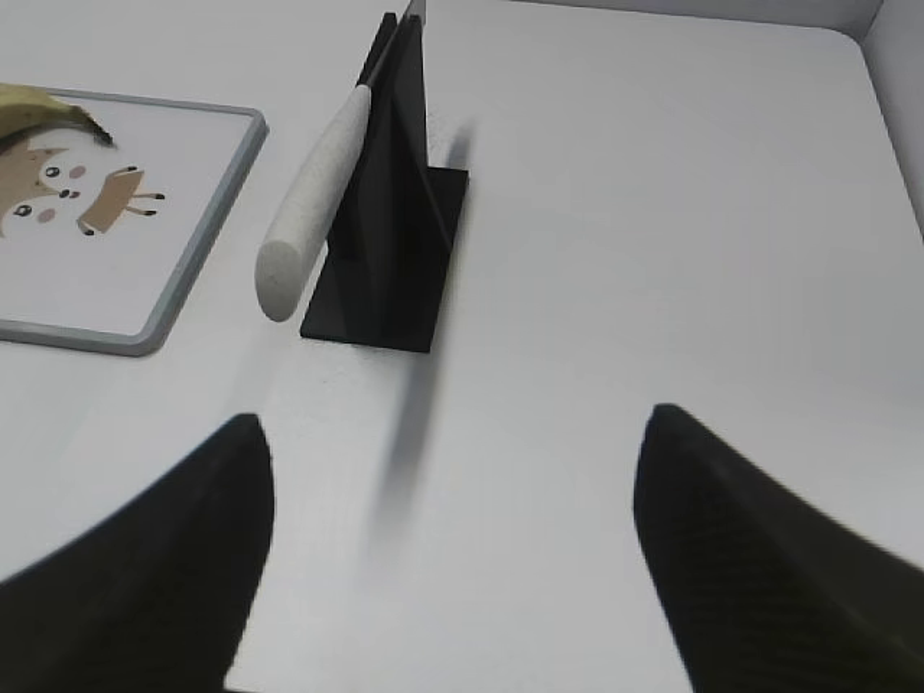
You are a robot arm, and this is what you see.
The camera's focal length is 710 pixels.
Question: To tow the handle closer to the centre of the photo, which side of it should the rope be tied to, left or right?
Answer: right

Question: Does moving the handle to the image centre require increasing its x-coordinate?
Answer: yes

